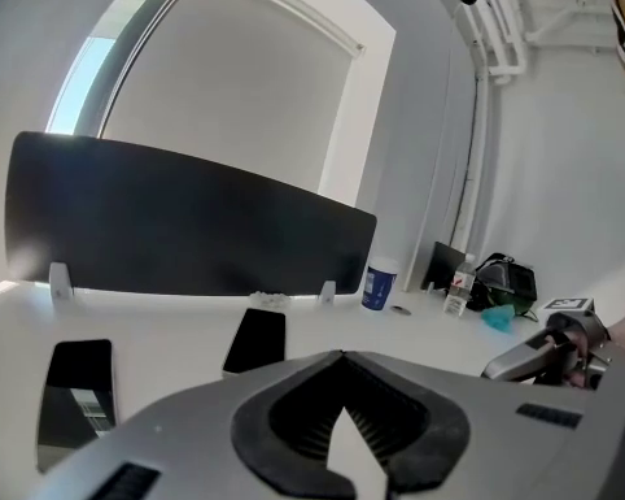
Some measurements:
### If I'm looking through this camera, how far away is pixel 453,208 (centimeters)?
111.2 cm

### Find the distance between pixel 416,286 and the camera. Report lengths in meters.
0.958 m

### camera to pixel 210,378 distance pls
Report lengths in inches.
7.4 in

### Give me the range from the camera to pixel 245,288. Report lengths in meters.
0.381 m

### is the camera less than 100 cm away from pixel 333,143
yes

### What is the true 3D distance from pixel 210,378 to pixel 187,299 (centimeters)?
19.0 cm

